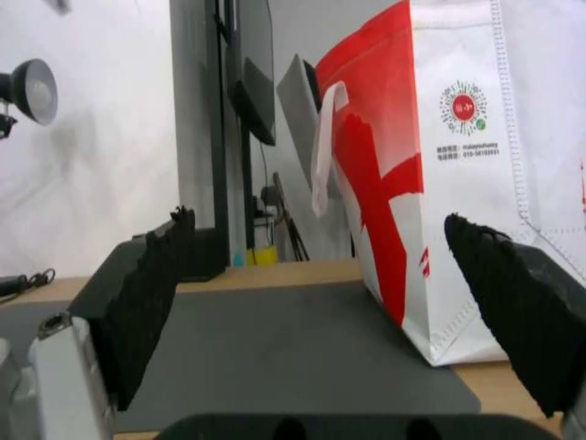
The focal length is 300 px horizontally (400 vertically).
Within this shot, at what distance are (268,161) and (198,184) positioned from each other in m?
2.043

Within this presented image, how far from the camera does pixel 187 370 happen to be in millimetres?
332

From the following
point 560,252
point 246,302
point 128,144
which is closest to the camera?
point 560,252

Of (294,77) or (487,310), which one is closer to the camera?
(487,310)

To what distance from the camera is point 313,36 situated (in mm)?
2921

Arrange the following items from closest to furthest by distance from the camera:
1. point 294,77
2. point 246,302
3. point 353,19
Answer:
point 246,302, point 294,77, point 353,19

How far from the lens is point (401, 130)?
0.304m

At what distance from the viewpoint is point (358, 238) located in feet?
1.244

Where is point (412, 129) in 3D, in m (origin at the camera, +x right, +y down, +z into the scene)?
(0.119, -0.068, 0.296)

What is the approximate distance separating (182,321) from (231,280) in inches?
9.08

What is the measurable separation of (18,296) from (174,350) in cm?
60.0

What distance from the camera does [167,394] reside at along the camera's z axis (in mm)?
292

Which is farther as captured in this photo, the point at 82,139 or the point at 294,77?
the point at 294,77

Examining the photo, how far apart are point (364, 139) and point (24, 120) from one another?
107.8 cm

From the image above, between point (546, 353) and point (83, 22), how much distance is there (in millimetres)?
1173

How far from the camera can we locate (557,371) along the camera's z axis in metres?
0.075

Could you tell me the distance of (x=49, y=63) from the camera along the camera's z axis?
89.7 cm

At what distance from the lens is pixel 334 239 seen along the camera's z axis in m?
3.039

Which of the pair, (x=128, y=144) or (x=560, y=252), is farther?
(x=128, y=144)

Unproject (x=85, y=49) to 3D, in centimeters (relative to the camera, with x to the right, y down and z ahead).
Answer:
(-63.2, -38.7, 89.1)

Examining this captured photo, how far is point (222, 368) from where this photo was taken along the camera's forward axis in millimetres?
328

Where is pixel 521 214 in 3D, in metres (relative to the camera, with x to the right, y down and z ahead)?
(0.212, -0.004, 0.274)

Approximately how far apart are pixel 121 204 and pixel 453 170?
90.7 cm
